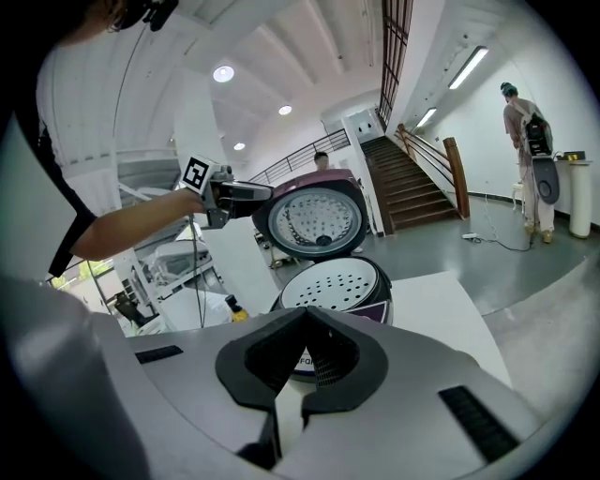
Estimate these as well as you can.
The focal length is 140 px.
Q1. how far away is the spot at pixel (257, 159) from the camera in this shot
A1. Estimated at 273.0 in.

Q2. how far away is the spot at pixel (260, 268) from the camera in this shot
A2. Estimated at 37.6 in.

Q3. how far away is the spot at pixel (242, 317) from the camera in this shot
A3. Estimated at 15.5 in.

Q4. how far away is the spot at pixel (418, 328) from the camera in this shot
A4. Estimated at 11.0 in.

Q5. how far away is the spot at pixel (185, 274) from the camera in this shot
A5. Estimated at 28.4 in.

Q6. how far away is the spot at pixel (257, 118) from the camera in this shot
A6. Estimated at 207.1 in.

